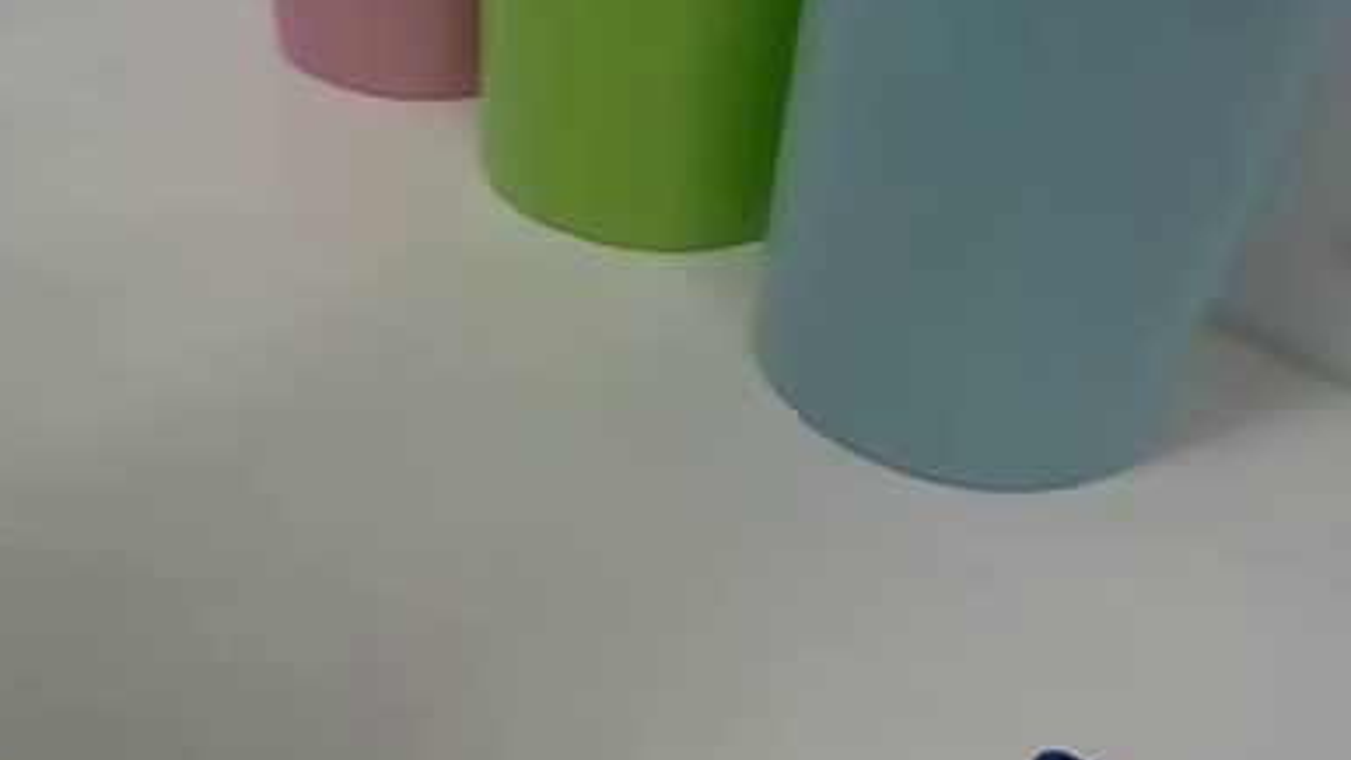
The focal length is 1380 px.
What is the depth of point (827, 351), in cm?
46.8
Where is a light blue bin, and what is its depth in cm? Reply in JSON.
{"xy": [1058, 8], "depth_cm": 35.8}
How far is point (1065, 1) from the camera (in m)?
0.357
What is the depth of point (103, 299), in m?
0.524
